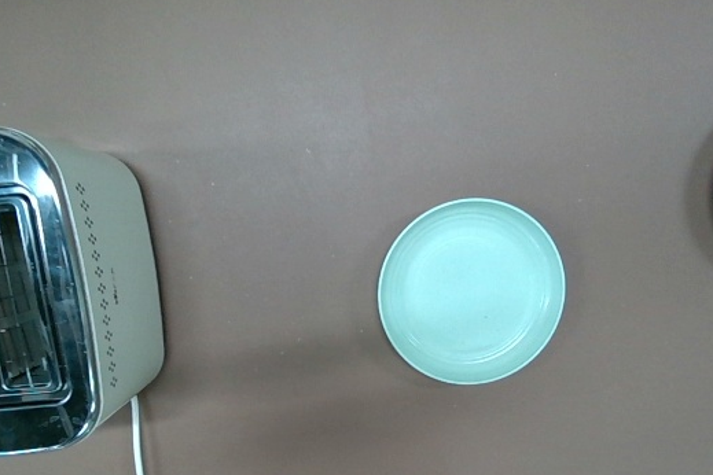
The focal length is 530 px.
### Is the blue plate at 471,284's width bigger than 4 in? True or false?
true

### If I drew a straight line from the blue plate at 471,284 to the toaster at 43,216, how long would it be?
16.0 in

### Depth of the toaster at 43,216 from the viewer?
15.1 in

